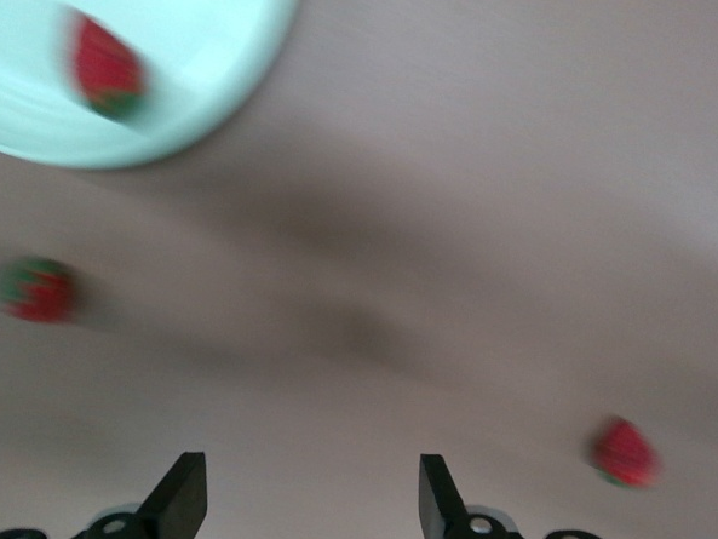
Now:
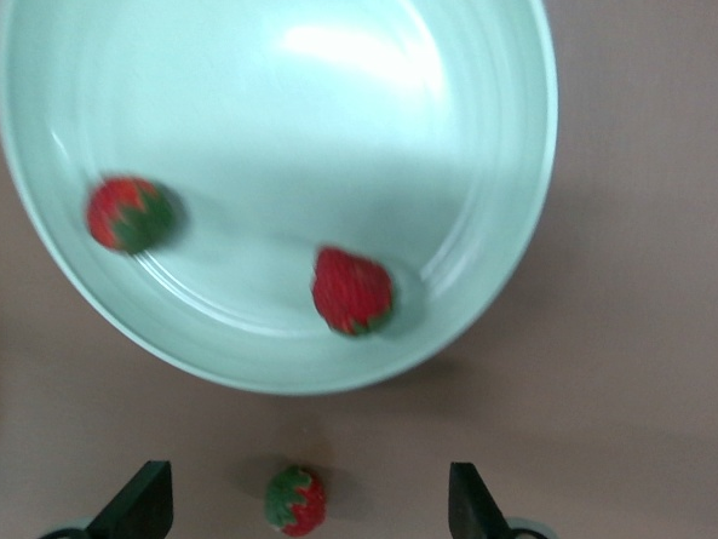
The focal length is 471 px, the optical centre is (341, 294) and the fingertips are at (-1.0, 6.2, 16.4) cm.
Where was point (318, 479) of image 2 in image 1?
[69, 277]
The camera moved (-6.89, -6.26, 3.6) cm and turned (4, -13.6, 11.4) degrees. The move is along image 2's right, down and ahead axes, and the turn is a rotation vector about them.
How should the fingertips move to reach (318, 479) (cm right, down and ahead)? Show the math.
Match in image 1: (69, 277)
Lens distortion: small
Corrected for the turn = (69, 277) rotated by (-4, 13.6, -11.4) degrees = (206, 348)
Parallax in y = 348 - 479 = -131 px
Pixels from centre = 348 - 294 = 54 px
Depth = (focal length * move down - pixels from centre * move ahead) / parallax = (471 * (-6.26) - 54 * 3.6) / (-131) = (-2948.46 - 194.4) / (-131) = -3142.86 / (-131) = 24.0 cm
Right of the camera = (x - centre x) * depth / focal length = (318 - 341) * 24.0 / 471 = -1.2 cm
Down from the camera = (y - centre y) * depth / focal length = (479 - 294) * 24.0 / 471 = 9.4 cm
Offset = (right, down, depth) - fingertips = (-1.2, 9.4, 24.0) - (-1.0, 6.2, 16.4) = (-0.2, 3.2, 7.6) cm
Between the fingers? no
